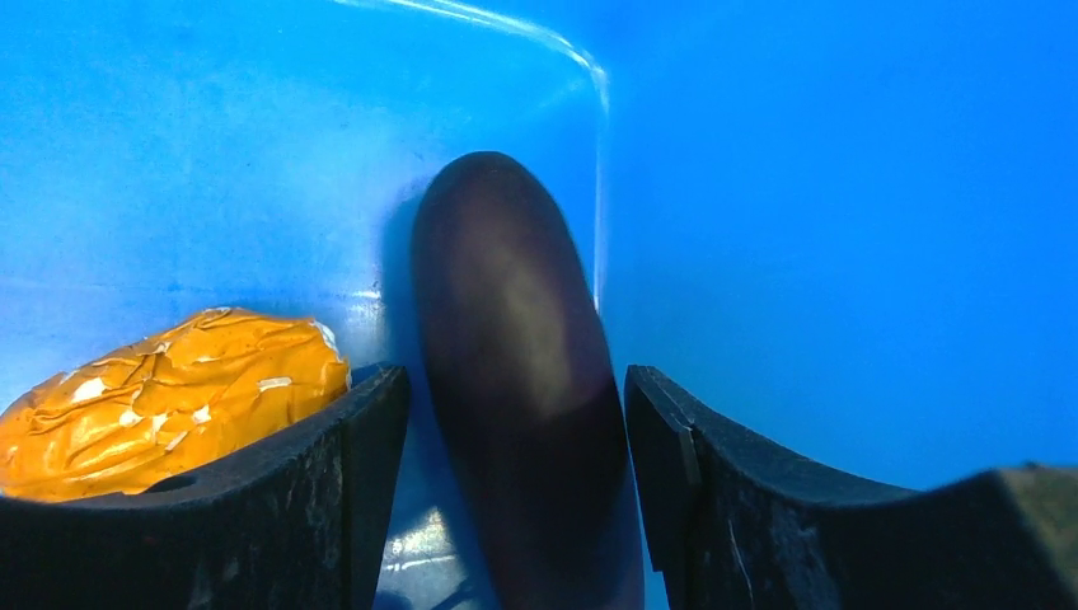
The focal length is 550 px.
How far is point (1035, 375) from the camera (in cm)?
9.1
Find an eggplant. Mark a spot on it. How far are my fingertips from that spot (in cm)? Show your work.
Where the fingertips would meet: pixel (517, 376), depth ≈ 14.9 cm
Eggplant: pixel (525, 400), depth ≈ 11.7 cm
Forward = object depth − fingertip depth = 11.7 − 14.9 = -3.2 cm
Right of the fingertips ≈ 0.3 cm
Down from the fingertips ≈ 0.1 cm
Straight-line distance = √(forward² + right² + down²) = √((-3.2)² + 0.3² + 0.1²) = 3.2 cm
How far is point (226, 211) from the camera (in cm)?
13.8
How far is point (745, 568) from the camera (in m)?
0.067
